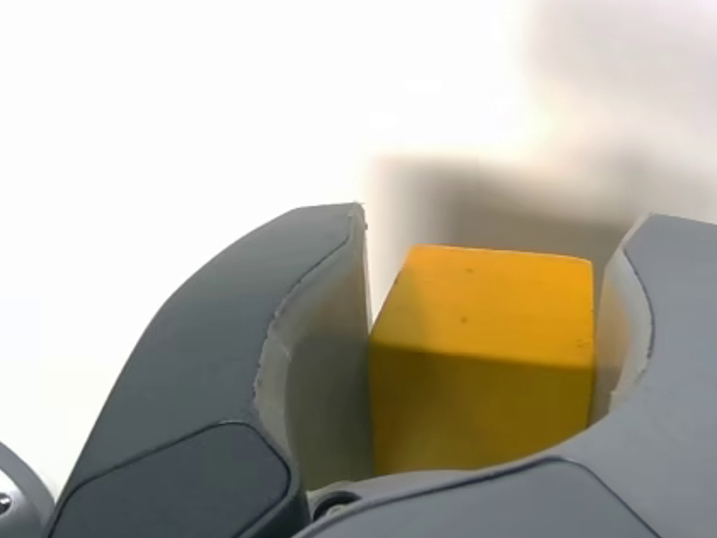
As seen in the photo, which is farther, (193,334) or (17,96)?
(17,96)

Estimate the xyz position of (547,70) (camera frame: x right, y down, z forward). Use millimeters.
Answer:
(51, -54, 179)

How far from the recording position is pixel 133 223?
0.799 ft

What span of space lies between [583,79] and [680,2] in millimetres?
29

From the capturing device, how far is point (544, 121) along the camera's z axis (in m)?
0.18

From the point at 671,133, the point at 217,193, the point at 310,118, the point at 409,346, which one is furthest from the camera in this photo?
the point at 217,193

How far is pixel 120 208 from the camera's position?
0.795ft

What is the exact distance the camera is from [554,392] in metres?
0.11

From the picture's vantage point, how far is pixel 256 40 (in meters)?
0.20

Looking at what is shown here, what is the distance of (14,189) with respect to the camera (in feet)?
0.83

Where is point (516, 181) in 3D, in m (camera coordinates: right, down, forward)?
(0.046, -0.026, 0.195)

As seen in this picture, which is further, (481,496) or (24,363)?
(24,363)

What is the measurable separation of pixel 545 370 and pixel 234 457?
6.0cm

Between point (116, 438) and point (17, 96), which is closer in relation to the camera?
point (116, 438)

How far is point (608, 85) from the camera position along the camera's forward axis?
6.94 inches

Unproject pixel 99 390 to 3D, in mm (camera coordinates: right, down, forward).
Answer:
(-112, 53, 289)

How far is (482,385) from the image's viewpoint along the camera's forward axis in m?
0.12

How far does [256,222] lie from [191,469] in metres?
0.16

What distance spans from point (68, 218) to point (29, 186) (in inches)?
0.75

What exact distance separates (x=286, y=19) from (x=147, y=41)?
49 millimetres

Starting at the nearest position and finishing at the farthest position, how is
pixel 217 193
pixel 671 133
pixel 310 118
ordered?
1. pixel 671 133
2. pixel 310 118
3. pixel 217 193

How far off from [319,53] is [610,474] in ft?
0.53

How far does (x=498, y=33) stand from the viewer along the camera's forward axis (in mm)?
179
